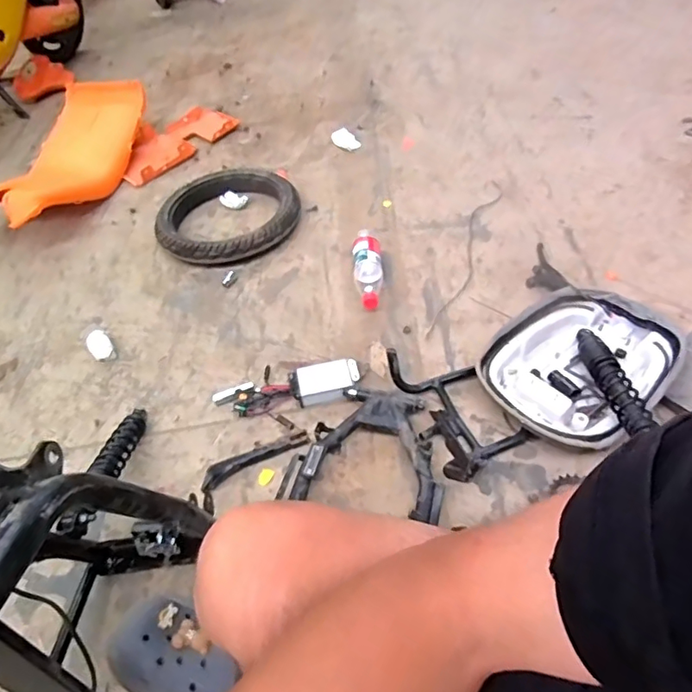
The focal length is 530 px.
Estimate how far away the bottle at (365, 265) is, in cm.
114.5
